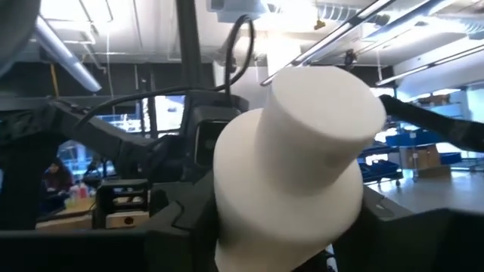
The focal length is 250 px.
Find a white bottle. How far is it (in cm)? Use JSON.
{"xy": [290, 146], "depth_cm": 6.0}
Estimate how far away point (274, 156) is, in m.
0.065
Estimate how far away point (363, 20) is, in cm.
254.1
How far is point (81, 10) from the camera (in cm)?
308.2
